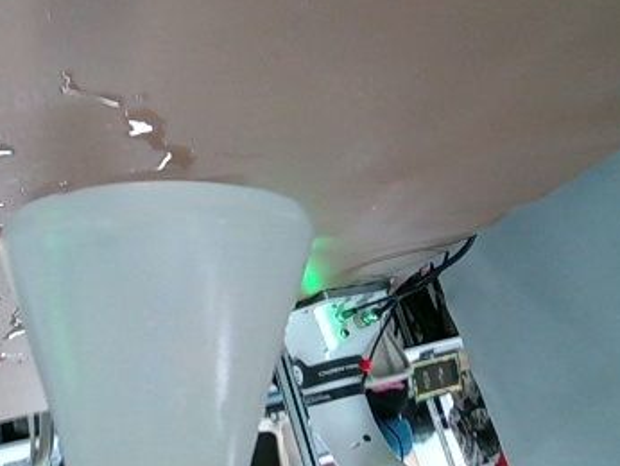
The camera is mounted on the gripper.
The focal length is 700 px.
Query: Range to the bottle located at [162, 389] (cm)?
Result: ~12.0 cm
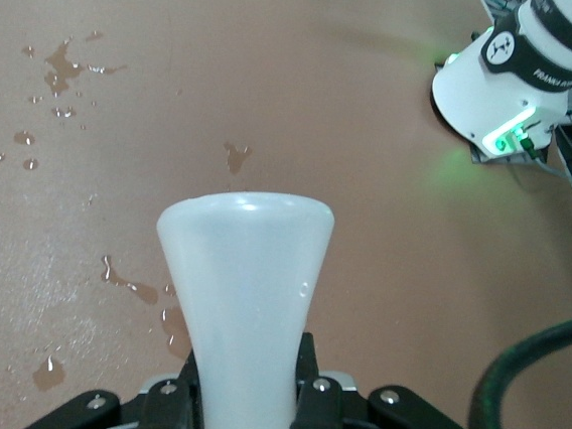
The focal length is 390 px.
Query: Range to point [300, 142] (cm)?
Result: ~47.2 cm
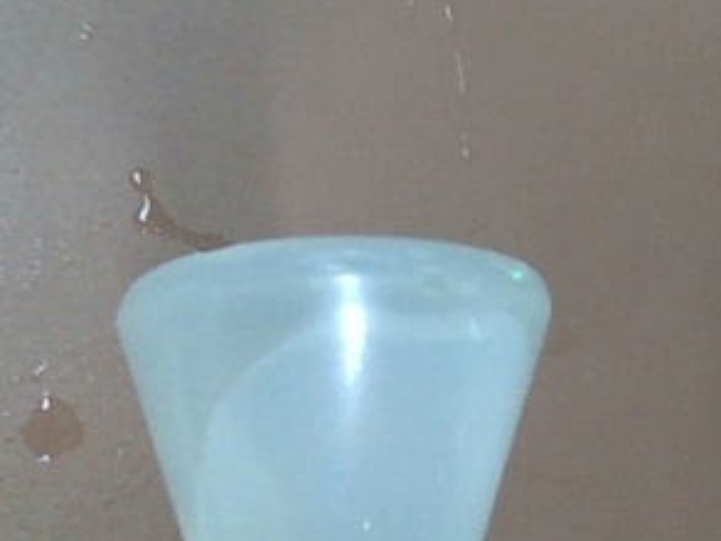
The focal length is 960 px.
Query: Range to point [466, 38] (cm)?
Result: ~41.6 cm
